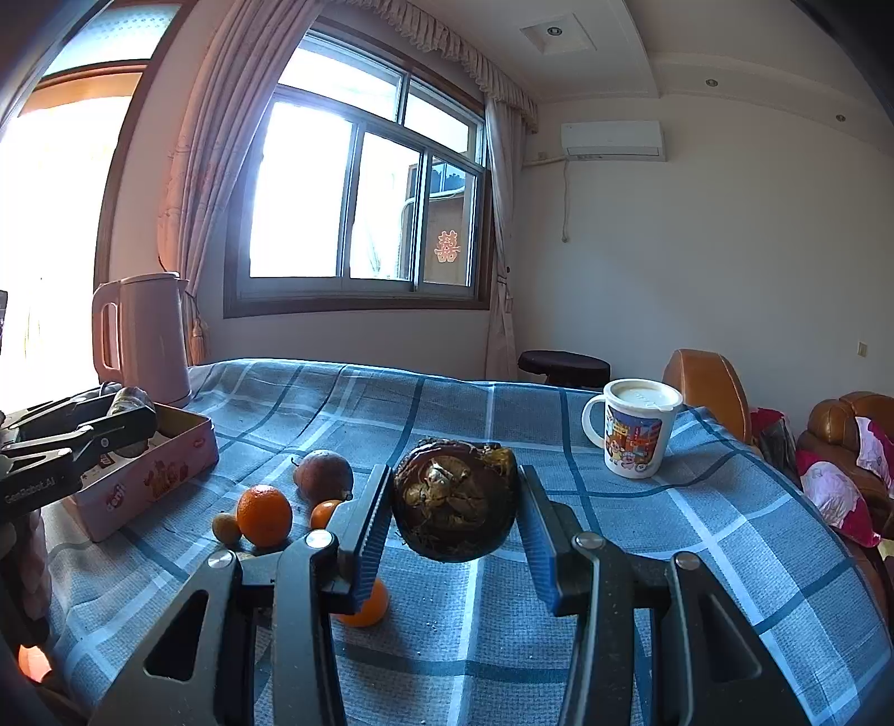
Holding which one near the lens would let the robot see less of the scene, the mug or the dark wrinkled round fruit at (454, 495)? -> the mug
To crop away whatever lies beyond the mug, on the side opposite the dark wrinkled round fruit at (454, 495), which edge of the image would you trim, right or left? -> right
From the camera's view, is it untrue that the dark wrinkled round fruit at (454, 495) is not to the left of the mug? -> yes
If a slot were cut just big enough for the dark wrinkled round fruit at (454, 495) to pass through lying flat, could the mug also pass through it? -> no
